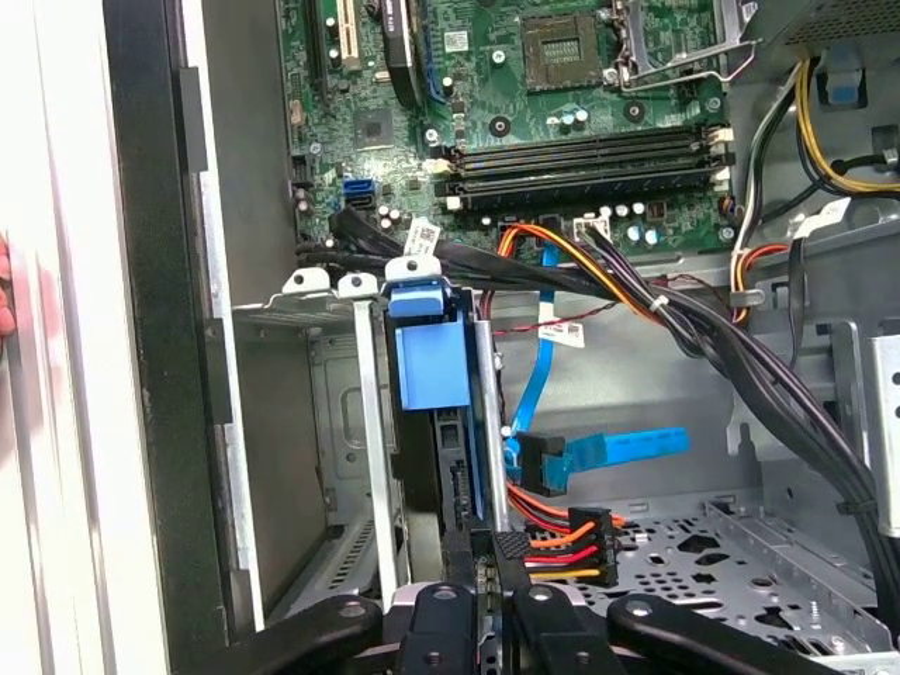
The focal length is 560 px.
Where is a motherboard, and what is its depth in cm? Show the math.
Location: (470, 116)
Opposite edges: (288, 127), (726, 127)
Size in pixels = 726 - 288 = 438 px
Real size: about 23.9 cm
Depth = focal length * real size / size in pixels = 560 * 23.9 / 438 = 30.6 cm
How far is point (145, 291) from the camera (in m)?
0.161
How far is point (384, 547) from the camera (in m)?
0.179
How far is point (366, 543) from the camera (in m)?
0.273
